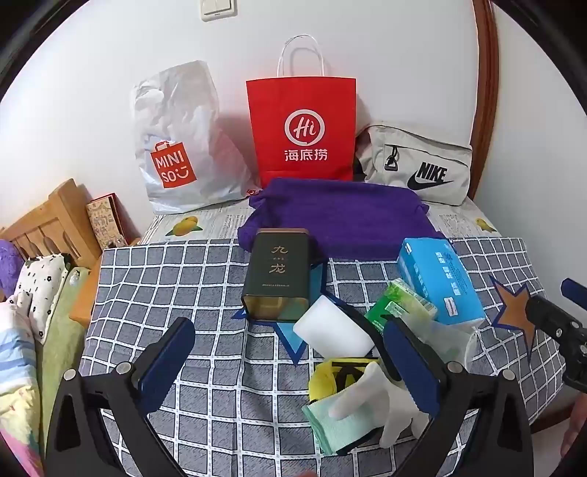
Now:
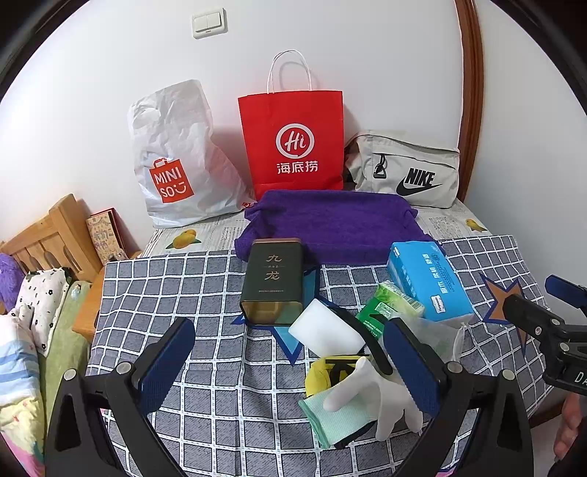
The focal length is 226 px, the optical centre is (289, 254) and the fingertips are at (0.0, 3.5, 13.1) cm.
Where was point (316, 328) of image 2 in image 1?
[322, 327]
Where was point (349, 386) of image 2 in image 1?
[357, 393]
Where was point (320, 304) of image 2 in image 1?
[327, 301]
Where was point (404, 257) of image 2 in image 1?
[416, 254]
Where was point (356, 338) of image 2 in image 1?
[364, 338]
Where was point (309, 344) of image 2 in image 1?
[313, 344]
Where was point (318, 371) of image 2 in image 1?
[324, 375]
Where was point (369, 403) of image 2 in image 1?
[377, 410]
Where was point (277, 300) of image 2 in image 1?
[282, 296]
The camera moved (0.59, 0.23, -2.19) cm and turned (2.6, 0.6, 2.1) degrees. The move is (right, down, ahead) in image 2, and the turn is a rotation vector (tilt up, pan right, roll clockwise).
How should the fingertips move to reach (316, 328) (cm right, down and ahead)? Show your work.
Same point in image 1: (322, 327)
Lens distortion: small
Without the rotation = (322, 327) rotated by (-2.6, -0.6, -2.1) degrees = (323, 337)
Disparity in y = 337 - 328 = 9 px, too small to triangulate
Depth ~ 24.3 cm
Right of the camera ~ 2.9 cm
Down from the camera ~ 8.3 cm
From the fingertips = (right, down, depth) - fingertips = (2.9, 8.3, 24.3) - (0.0, 3.5, 13.1) = (2.9, 4.8, 11.2) cm
Would closing now pinch that exact spot? no
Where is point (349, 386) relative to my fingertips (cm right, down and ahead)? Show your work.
Same point in image 1: (357, 393)
Lens distortion: too large to triangulate
Depth ~ 17.8 cm
Right of the camera ~ 5.5 cm
Down from the camera ~ 12.2 cm
From the fingertips = (right, down, depth) - fingertips = (5.5, 12.2, 17.8) - (0.0, 3.5, 13.1) = (5.5, 8.7, 4.7) cm
Would closing now pinch that exact spot? no
